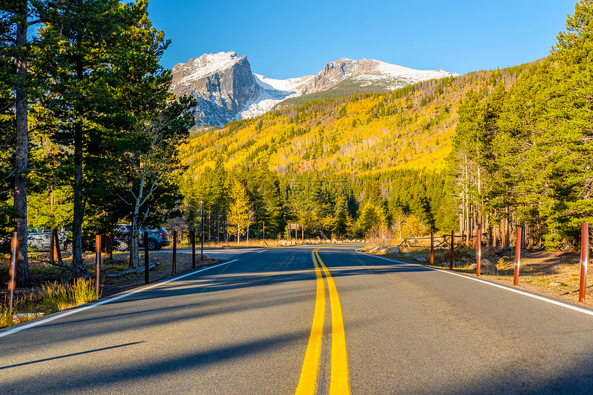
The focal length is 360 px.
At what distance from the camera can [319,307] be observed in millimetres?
5516

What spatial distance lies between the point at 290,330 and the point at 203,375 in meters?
1.50

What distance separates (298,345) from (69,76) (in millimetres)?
11819

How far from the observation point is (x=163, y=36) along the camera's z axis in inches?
760

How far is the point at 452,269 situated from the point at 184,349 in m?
11.7

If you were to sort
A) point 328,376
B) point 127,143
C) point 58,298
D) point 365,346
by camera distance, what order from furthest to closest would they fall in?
point 127,143, point 58,298, point 365,346, point 328,376

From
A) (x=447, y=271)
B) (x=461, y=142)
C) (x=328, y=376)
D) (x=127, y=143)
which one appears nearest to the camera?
(x=328, y=376)

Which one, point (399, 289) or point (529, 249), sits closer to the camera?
point (399, 289)

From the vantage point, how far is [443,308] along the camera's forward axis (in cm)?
541

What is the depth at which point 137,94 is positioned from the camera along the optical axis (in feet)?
59.5

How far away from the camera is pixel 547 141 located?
19.7 meters

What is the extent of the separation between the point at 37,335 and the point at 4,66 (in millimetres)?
9418

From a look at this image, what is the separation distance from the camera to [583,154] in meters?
16.6

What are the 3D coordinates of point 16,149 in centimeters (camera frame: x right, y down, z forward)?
(-832, -141, 1076)

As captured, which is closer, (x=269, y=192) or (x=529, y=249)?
(x=529, y=249)

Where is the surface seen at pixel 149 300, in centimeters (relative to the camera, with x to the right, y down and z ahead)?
(-263, 183, 646)

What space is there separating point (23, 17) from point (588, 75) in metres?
21.1

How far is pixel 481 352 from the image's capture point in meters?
3.36

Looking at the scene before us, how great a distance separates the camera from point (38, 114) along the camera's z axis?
41.7 feet

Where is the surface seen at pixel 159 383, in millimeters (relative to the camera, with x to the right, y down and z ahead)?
(-1016, 1382, 2689)

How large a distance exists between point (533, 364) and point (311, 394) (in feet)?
6.41

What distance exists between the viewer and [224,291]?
7367 millimetres

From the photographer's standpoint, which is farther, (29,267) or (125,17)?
(29,267)
